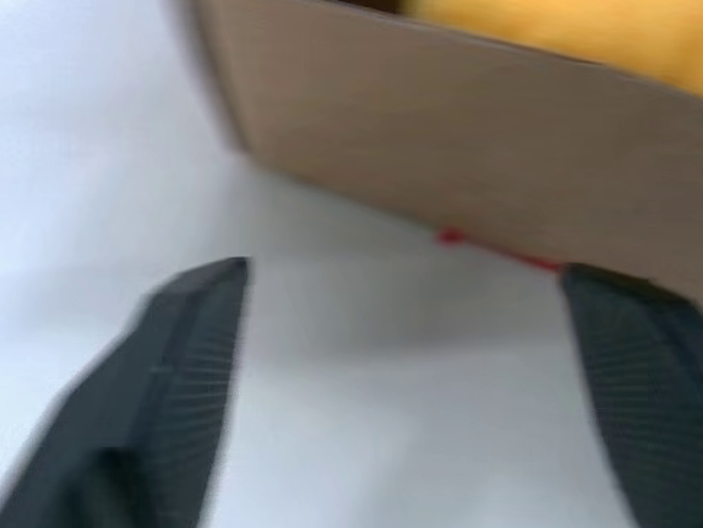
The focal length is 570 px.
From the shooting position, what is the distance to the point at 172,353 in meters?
0.068

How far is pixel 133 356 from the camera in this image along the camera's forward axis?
69 millimetres

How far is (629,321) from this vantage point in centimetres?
7.6

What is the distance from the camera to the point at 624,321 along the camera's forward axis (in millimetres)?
78

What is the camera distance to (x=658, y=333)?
69 millimetres

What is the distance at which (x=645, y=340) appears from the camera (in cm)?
7.1

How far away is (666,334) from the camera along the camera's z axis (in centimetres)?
6.8

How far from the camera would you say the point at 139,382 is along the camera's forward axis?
65mm
